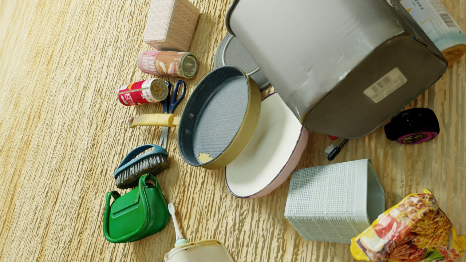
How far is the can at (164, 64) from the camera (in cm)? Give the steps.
Opposite edges: (138, 61), (197, 66)
Physical size parallel to the image plane ≈ 13.6 cm
Apparent size = sqrt((197 - 138)^2 + (66 - 61)^2) = 59 px
Focal length ≈ 330 px
Distance = focal length * physical size / apparent size = 330 * 13.6 / 59 = 76.1 cm
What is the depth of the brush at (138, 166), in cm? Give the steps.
Opposite edges: (114, 178), (166, 150)
Physical size parallel to the image plane ≈ 12.6 cm
Apparent size = sqrt((166 - 114)^2 + (178 - 150)^2) = 59 px
Distance = focal length * physical size / apparent size = 330 * 12.6 / 59 = 70.5 cm
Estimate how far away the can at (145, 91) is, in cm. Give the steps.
Opposite edges: (117, 95), (168, 88)
Physical size parallel to the image plane ≈ 11.7 cm
Apparent size = sqrt((168 - 117)^2 + (95 - 88)^2) = 51 px
Distance = focal length * physical size / apparent size = 330 * 11.7 / 51 = 75.7 cm
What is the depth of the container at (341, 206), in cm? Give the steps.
Opposite edges: (286, 200), (385, 200)
Physical size parallel to the image plane ≈ 13.4 cm
Apparent size = 385 - 286 = 99 px
Distance = focal length * physical size / apparent size = 330 * 13.4 / 99 = 44.7 cm
